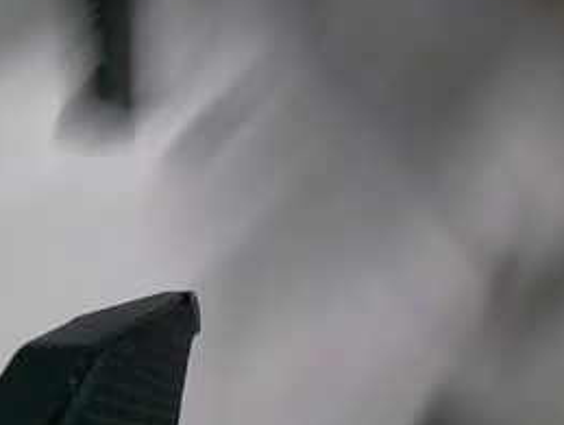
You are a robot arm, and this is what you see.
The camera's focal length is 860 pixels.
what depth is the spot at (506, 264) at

The distance from the camera to the spot at (506, 264) is 13 cm.

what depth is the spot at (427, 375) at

The distance from the camera to the spot at (427, 375) is 12 cm.

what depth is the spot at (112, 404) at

The distance from the camera to the spot at (112, 404) is 8 cm.

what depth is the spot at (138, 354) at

The distance from the camera to the spot at (138, 354) is 8 cm.

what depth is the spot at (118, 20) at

The distance from the camera to the spot at (118, 20) is 15 cm.

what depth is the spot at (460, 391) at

The distance from the camera to the spot at (460, 391) is 12 cm.

